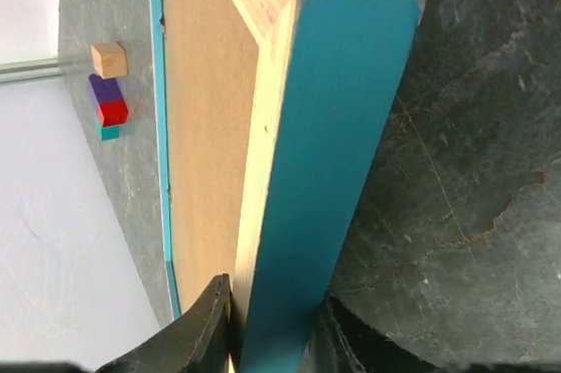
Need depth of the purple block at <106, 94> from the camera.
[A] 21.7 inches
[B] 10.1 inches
A
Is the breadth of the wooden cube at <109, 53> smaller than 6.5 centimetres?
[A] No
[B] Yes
B
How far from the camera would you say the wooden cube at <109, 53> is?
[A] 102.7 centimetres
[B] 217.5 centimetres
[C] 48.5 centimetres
C
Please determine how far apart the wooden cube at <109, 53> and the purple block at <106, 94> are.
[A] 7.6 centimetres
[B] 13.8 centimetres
A
